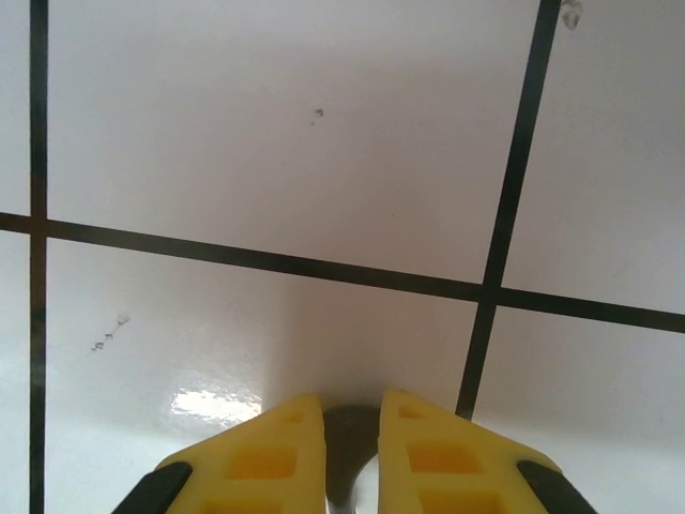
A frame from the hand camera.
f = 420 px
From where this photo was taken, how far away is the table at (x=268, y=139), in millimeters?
It's roughly 87 millimeters from the lens.

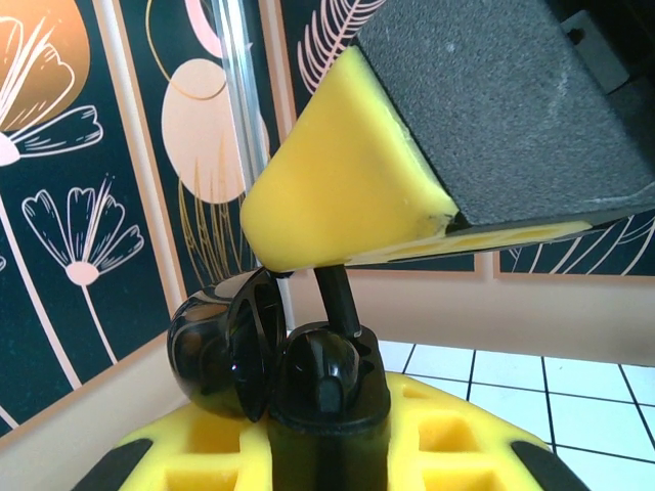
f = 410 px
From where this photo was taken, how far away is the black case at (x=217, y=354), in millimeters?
It's roughly 61 millimeters from the lens.

